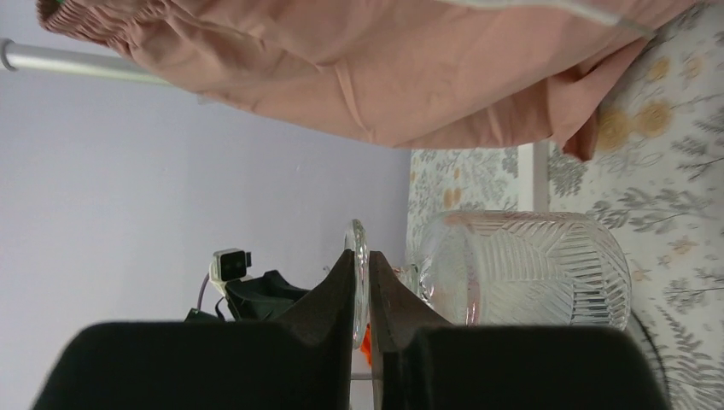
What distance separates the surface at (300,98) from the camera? Around 0.299 m.
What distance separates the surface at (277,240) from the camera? Around 0.906 m.
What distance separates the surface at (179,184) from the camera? Around 0.865 m.
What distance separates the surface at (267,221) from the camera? Around 0.901 m.
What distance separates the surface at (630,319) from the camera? Around 0.294 m.
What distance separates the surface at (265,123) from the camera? Around 0.895 m.
